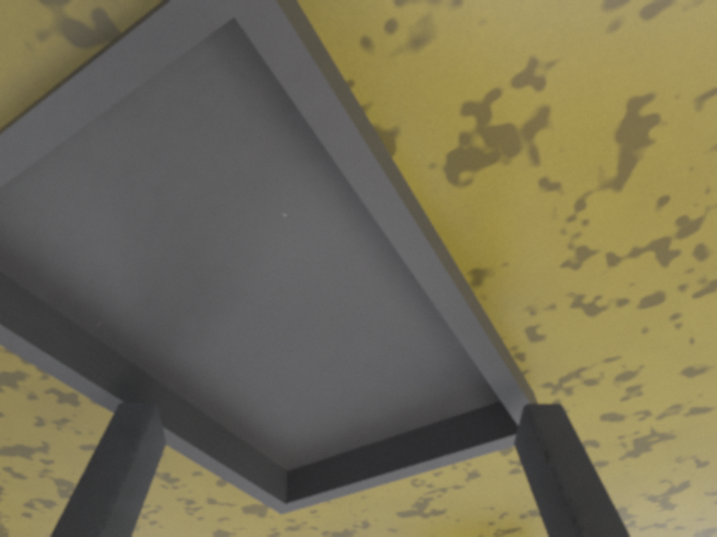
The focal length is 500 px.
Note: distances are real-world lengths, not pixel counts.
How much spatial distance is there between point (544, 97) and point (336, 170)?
0.128 feet

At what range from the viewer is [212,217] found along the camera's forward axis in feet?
0.326

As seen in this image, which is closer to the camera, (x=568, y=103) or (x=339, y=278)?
(x=568, y=103)

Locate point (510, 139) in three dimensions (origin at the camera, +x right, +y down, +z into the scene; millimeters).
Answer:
(28, -24, 95)

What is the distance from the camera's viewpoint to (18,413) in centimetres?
14.6

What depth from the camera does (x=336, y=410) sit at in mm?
147

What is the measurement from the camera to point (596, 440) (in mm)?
171

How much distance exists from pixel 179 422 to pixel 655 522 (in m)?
0.205

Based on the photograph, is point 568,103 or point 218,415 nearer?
point 568,103

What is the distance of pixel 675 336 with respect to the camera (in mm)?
136

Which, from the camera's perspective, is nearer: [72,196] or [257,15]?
[257,15]

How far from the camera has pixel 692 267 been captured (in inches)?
4.72

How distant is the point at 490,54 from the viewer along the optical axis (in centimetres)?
8.5

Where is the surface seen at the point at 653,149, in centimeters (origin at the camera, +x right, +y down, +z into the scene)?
(5.6, -2.3, 9.9)

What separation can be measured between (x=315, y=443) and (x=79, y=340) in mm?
78

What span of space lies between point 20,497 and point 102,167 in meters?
0.158

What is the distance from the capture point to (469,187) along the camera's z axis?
102mm

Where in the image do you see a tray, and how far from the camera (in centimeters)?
(220, 260), 10.7 centimeters
